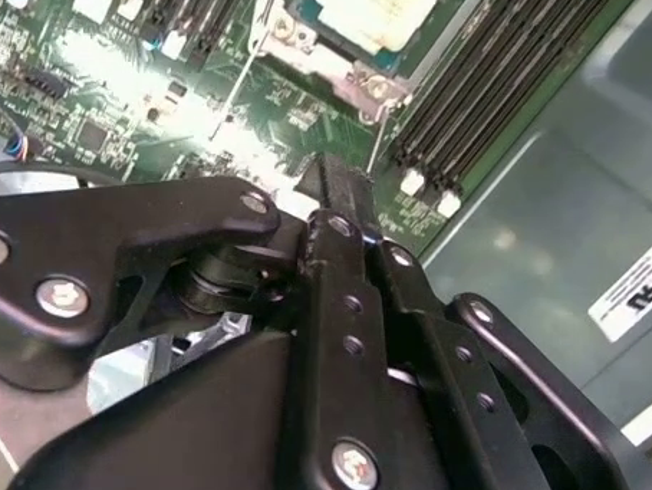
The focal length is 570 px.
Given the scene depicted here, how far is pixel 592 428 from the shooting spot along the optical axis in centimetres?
10.2

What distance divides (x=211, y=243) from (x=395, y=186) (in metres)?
0.178

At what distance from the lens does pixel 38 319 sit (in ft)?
0.207

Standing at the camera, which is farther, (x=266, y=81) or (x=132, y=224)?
(x=266, y=81)

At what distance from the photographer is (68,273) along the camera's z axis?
7.1 cm

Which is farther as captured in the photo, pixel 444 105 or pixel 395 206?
pixel 395 206

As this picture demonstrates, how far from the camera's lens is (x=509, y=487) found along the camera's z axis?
0.237ft

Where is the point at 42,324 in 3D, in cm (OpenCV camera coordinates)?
(-3.2, 0.9, 6.3)

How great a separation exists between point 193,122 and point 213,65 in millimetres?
28

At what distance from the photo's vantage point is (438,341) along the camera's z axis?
9.7 cm

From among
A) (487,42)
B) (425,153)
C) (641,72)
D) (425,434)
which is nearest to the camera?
(425,434)

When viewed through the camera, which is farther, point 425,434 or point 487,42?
point 487,42

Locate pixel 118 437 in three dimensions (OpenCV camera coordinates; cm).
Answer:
(-2.2, 2.0, 6.0)

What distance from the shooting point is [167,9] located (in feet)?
0.720

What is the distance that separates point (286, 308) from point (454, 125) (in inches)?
7.04

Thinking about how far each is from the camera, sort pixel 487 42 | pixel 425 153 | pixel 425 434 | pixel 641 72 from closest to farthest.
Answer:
pixel 425 434 → pixel 641 72 → pixel 487 42 → pixel 425 153

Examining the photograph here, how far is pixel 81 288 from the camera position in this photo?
71mm

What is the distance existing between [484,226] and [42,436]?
0.222 meters

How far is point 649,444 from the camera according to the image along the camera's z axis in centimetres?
14.3

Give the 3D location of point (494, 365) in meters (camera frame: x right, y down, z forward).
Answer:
(0.033, 0.023, 0.113)

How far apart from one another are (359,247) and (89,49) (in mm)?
174

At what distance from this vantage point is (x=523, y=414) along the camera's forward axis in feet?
0.358

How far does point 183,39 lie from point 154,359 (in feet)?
0.417
